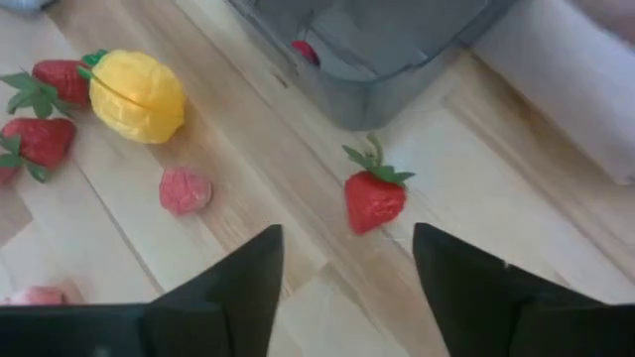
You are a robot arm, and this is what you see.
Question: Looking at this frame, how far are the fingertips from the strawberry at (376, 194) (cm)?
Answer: 6.4 centimetres

